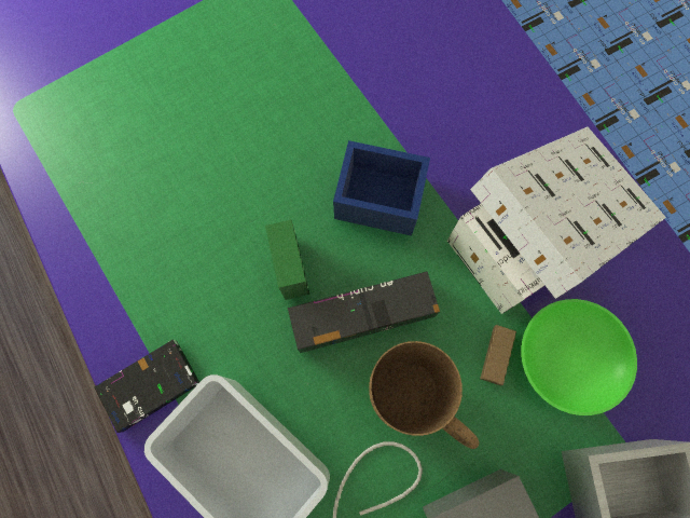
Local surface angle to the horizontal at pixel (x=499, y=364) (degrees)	0
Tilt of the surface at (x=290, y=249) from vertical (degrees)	90
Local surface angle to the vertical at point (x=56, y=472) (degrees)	0
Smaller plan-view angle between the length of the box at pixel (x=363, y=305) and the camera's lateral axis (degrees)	15
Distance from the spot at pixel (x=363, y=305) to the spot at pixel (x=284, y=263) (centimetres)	8.9
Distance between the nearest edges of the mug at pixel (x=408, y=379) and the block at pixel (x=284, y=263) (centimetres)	10.1
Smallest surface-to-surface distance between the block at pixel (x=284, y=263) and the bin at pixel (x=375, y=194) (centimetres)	4.6
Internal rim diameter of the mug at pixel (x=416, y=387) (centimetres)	7.5
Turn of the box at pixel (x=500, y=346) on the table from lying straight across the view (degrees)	72
